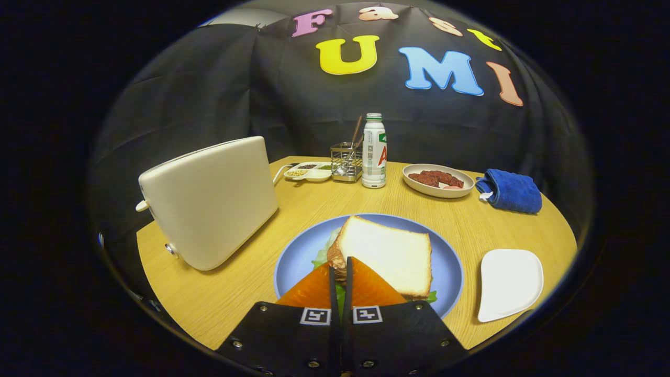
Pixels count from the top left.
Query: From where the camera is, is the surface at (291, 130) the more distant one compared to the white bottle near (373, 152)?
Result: Yes.
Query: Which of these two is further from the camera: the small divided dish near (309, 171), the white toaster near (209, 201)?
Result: The small divided dish.
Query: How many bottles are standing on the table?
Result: One bottle
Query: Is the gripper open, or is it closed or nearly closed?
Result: The gripper is closed or nearly closed.
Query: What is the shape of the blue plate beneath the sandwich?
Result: Round or oval
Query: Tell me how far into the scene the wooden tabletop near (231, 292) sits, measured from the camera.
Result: 5.7 in.
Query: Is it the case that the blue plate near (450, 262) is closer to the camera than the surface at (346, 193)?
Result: Yes.
